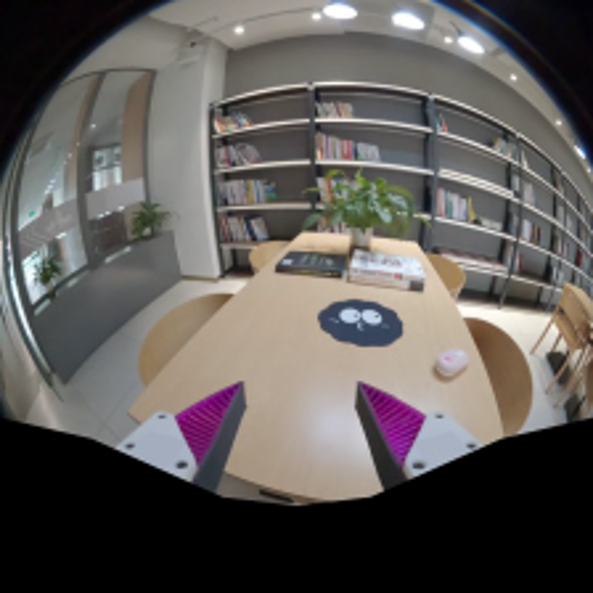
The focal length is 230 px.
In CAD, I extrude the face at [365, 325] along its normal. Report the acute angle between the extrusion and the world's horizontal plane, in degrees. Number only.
88
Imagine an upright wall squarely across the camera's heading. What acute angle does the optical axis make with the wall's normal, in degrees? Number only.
29
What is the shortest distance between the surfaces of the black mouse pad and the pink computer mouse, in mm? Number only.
122
